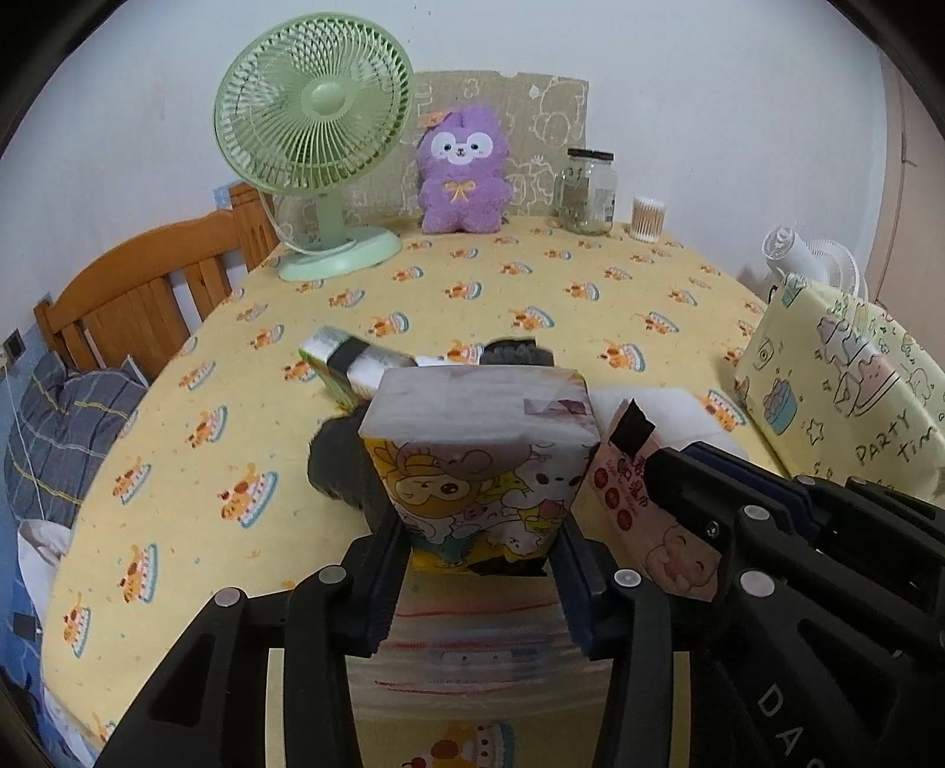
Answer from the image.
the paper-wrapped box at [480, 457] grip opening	4.6 cm
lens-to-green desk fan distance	23.1 cm
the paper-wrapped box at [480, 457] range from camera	7.4 cm
